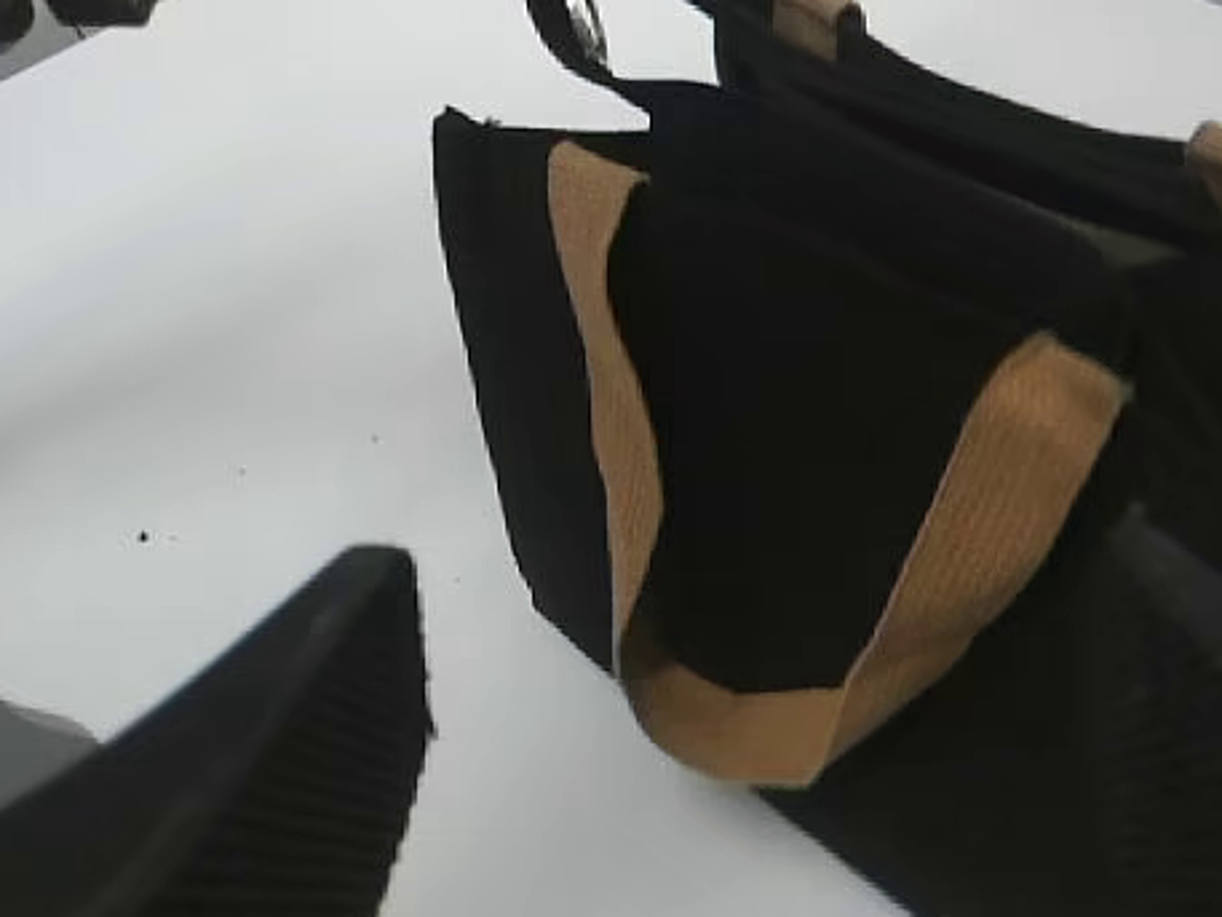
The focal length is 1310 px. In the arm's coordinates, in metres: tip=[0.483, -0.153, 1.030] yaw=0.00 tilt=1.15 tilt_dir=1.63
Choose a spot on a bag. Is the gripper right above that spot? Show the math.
Bag: pixel (974, 453)
Where the gripper would land: below the image
Error right in the image ≈ 0.032 m
Error up in the image ≈ 0.095 m
Image right, in the arm's axes = (cos(yaw), sin(yaw)) = (cos(0.00), sin(0.00)) = (1.000, 0.000)
Image up, in the arm's axes = (-sin(yaw), cos(yaw)) = (0.000, 1.000)
Move = error right · image right + error up · image up = 0.032 · (1.000, 0.000) + 0.095 · (0.000, 1.000) = (0.032, 0.095) m
Goal = tip + move = (0.483, -0.153) + (0.032, 0.095) = (0.515, -0.058) m
Distance to move = √(0.032² + 0.095²) = 0.100 m
Lined up (within 0.02 m)? 0.100 ≥ 0.02, so no
